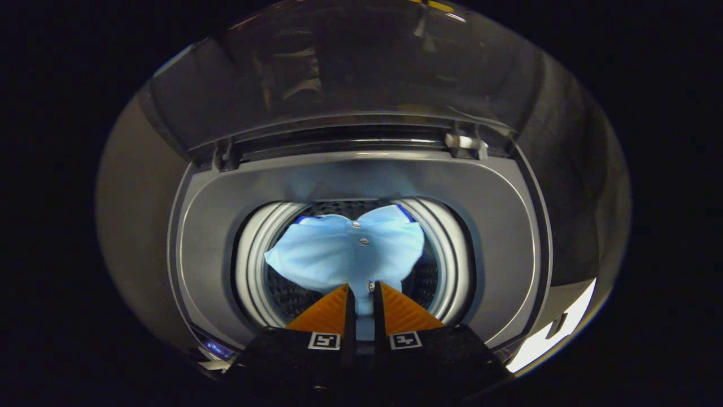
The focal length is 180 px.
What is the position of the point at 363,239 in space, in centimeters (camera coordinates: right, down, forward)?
(-0.3, 3.0, 16.9)

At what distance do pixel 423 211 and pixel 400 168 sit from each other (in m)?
0.066

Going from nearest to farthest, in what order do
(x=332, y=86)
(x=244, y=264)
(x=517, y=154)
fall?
(x=332, y=86), (x=517, y=154), (x=244, y=264)

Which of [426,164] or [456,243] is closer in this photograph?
[426,164]

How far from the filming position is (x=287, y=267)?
0.154m

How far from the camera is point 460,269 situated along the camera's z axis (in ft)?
0.544

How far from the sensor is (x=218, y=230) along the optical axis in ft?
0.523

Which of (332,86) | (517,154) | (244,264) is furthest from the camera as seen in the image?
(244,264)

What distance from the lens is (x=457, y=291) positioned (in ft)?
0.523

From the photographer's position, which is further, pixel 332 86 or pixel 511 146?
pixel 511 146

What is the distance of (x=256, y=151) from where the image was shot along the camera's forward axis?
14.6 cm

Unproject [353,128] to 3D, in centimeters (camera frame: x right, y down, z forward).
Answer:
(-1.1, -8.0, 14.2)

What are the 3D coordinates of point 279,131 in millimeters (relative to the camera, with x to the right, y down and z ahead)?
(-74, -77, 131)

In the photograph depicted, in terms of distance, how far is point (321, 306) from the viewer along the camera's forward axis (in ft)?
0.348

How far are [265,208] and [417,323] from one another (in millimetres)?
200

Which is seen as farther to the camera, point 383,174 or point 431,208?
point 431,208

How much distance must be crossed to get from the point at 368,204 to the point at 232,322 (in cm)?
21.5

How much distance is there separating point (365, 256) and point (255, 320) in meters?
0.161

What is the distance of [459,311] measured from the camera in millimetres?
151

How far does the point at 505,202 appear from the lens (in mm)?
130

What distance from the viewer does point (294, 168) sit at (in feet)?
0.459

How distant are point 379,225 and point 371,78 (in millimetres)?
146

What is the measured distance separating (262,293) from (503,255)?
25.5cm
